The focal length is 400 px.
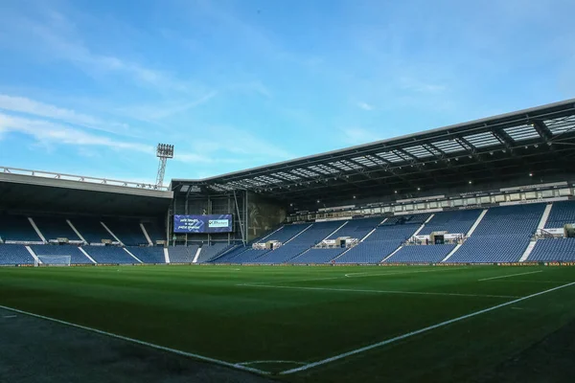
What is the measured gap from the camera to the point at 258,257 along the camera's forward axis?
62.9 metres

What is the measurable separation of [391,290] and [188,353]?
11427 millimetres

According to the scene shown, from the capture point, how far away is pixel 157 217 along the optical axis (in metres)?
78.8

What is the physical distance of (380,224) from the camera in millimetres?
60781

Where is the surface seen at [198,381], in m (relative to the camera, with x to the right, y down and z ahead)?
(-1.04, 2.22, 4.65)

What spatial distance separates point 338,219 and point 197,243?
27055 mm

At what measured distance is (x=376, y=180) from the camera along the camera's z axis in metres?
57.4

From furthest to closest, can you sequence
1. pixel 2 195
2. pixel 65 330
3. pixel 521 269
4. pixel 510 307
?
pixel 2 195 → pixel 521 269 → pixel 510 307 → pixel 65 330

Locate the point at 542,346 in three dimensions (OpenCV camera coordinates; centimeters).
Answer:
(396, 240, 617)

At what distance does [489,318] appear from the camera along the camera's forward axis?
29.2 ft

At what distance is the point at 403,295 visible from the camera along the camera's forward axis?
1415cm

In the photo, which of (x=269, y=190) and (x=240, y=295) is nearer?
(x=240, y=295)

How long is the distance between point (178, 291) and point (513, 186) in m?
49.7

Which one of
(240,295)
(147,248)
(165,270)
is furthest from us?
(147,248)

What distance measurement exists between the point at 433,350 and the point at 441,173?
50.7 metres

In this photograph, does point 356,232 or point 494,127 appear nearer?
point 494,127

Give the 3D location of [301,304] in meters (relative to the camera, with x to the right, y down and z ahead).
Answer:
(0.42, 3.42, 11.98)

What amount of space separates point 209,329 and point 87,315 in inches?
166

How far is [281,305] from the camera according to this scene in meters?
11.9

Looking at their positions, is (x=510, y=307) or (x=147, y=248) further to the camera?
(x=147, y=248)

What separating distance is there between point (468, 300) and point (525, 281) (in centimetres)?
821

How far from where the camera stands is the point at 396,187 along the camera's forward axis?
6050 cm

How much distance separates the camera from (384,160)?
1858 inches
